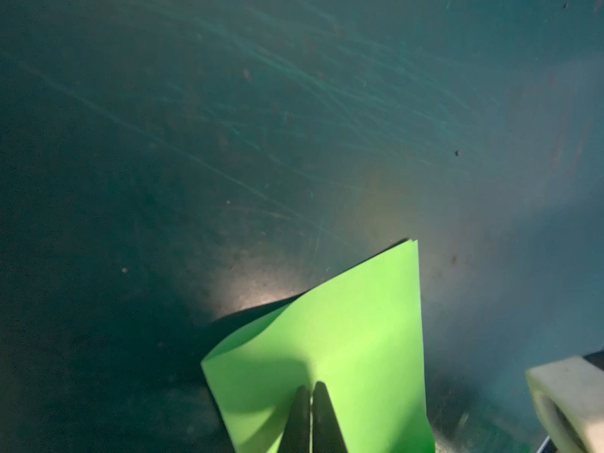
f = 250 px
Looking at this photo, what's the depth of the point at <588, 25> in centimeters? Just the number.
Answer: 17.8
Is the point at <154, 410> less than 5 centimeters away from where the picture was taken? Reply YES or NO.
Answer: NO
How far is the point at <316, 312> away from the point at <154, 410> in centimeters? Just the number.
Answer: 5.5
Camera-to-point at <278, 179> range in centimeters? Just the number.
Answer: 8.0
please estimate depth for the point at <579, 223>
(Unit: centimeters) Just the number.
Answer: 23.8
